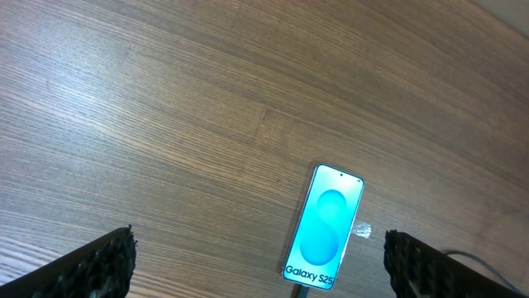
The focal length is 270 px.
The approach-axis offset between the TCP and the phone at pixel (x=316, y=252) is 0.17 m.
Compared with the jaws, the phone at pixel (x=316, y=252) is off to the right.
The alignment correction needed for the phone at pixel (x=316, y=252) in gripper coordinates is 0.06 m to the right and 0.18 m down.
